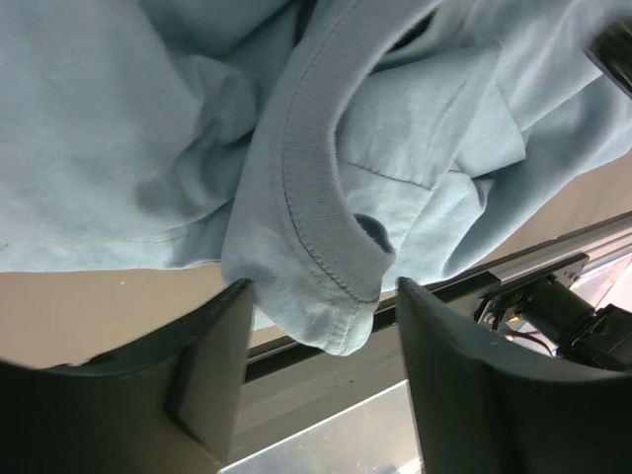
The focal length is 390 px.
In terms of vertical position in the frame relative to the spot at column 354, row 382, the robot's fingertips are further up.
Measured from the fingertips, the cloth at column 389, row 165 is 5 centimeters away.
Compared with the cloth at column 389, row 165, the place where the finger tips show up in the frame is lower.
